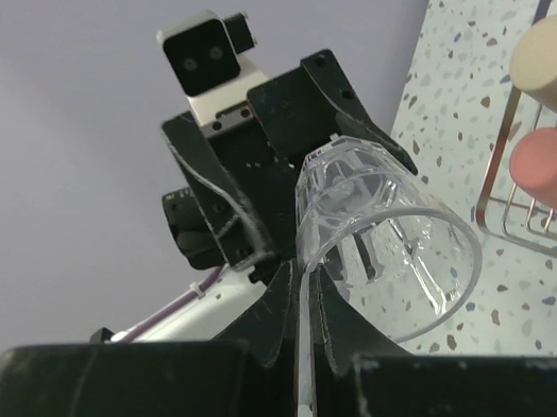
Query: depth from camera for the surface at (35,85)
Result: 627 mm
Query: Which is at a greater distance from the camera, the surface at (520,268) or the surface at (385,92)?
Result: the surface at (385,92)
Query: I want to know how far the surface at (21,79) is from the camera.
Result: 620 mm
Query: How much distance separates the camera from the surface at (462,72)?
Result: 618 mm
